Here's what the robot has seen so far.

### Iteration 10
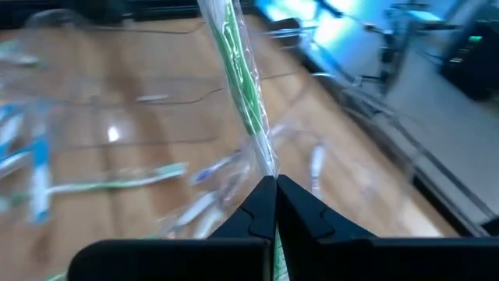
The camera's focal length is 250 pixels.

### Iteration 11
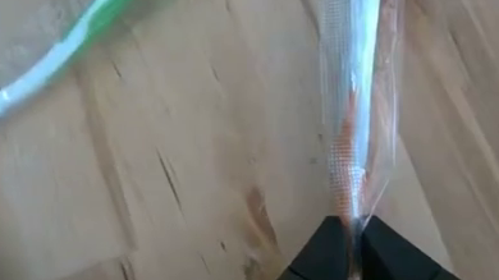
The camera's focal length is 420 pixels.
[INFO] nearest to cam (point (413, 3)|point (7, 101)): point (413, 3)
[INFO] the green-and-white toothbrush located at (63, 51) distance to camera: 0.130 metres
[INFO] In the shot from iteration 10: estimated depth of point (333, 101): 0.485 metres
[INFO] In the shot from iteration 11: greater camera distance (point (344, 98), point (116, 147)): point (116, 147)
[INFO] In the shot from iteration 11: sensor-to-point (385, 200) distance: 0.098 metres
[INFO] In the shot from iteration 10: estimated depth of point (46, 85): 0.383 metres
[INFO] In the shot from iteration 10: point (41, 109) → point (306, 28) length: 0.561 metres
